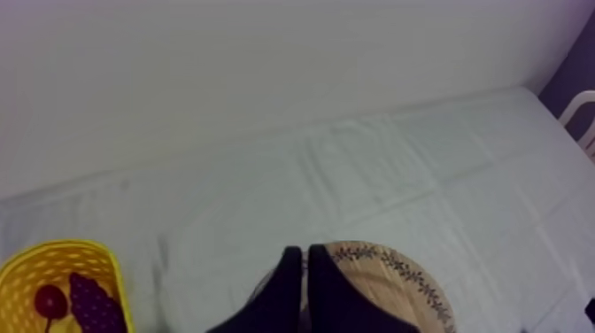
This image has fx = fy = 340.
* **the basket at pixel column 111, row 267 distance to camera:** 37.4 cm
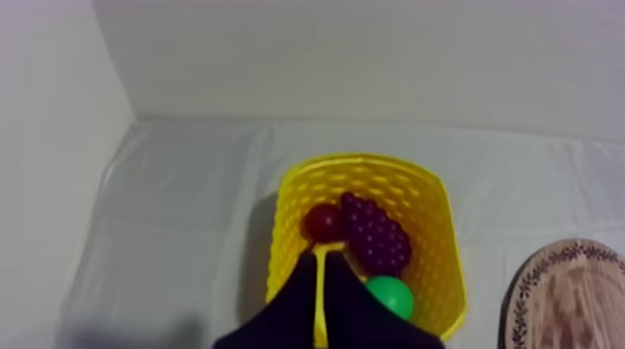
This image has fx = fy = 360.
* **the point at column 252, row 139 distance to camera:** 61.7 cm
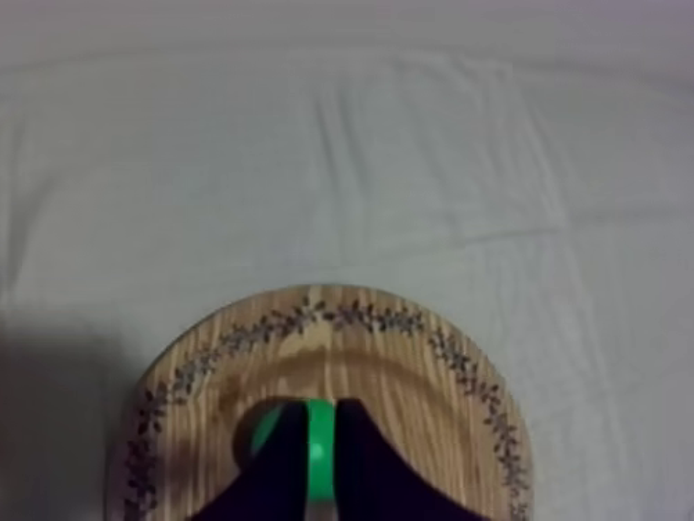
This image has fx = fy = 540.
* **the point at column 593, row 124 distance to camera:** 57.1 cm
